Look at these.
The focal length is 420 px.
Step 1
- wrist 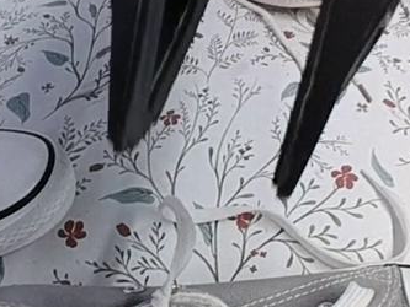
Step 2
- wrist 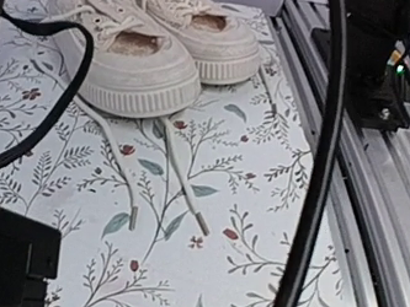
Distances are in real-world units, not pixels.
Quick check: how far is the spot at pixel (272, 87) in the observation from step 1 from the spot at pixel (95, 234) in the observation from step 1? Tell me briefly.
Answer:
~16.8 centimeters
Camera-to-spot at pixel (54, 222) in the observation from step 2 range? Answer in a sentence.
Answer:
The depth is 26.8 centimeters.
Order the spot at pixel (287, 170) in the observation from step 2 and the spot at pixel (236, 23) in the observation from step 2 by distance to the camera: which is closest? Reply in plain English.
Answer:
Closer: the spot at pixel (287, 170) in the observation from step 2
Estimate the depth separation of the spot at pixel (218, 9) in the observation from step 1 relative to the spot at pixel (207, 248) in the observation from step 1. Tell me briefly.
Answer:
15.4 centimeters behind.
